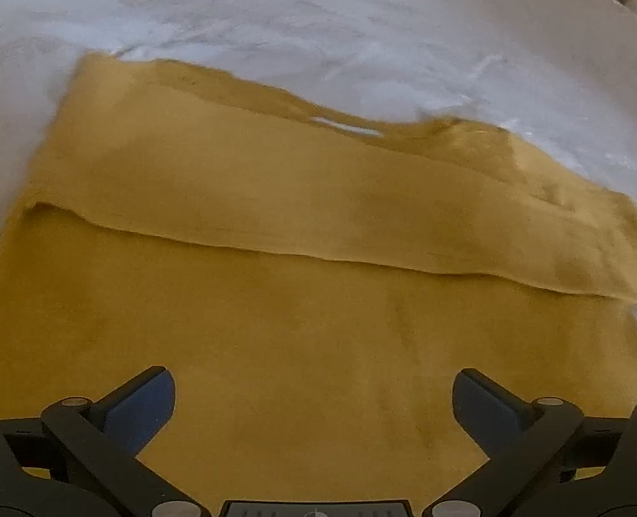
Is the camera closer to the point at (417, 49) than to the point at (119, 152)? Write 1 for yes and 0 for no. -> 0
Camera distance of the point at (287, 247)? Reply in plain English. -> In this image, the depth of the point at (287, 247) is roughly 24.4 centimeters.
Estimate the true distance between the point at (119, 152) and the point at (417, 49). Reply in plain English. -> The point at (119, 152) and the point at (417, 49) are 35.5 centimeters apart.
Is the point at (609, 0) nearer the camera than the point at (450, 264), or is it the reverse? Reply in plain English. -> Comparing the point at (609, 0) and the point at (450, 264), the smaller distance from the camera belongs to the point at (450, 264).
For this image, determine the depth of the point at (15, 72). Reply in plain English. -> The range from the camera to the point at (15, 72) is 29.0 centimeters.
